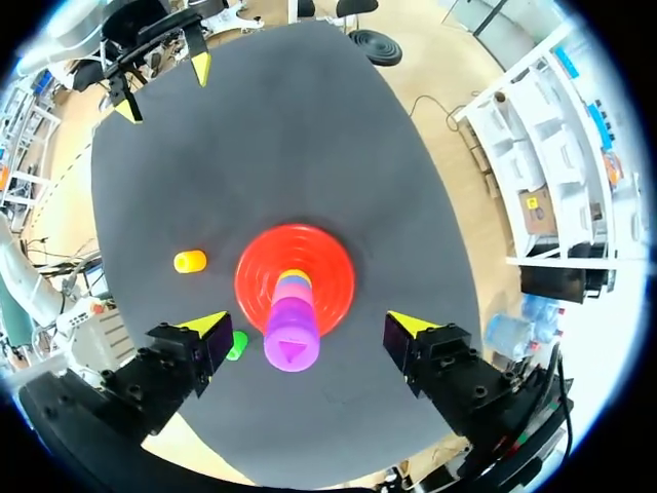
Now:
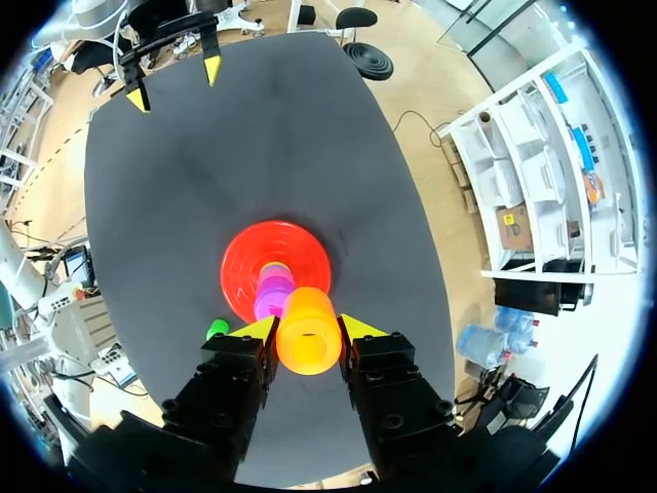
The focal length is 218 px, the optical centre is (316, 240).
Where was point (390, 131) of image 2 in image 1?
[408, 120]
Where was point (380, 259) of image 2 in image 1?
[406, 259]
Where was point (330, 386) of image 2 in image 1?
[353, 393]
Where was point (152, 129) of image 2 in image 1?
[151, 139]
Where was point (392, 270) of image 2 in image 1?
[419, 270]
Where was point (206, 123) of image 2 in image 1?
[209, 127]
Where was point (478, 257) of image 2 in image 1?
[503, 244]
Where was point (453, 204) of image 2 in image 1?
[475, 191]
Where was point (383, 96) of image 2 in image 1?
[395, 81]
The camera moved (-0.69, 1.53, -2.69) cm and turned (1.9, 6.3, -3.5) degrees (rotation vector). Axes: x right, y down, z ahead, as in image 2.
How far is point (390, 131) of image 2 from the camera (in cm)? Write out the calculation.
In image 1: (408, 120)
Lens distortion: too large to triangulate
Depth ~ 38.3 cm
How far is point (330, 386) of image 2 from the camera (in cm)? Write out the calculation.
In image 1: (353, 393)
Lens distortion: too large to triangulate
Depth ~ 33.4 cm
